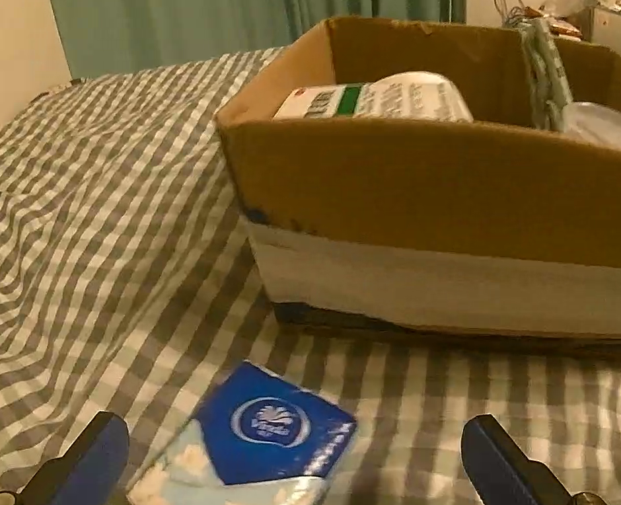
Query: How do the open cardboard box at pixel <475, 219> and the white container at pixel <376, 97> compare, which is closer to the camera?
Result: open cardboard box
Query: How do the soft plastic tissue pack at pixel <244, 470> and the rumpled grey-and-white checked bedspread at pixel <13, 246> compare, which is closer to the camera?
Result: soft plastic tissue pack
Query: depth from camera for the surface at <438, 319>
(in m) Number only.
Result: 0.160
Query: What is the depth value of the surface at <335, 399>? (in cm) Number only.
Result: 16.9
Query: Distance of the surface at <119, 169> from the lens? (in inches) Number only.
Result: 12.5
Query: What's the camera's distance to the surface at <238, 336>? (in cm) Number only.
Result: 19.3
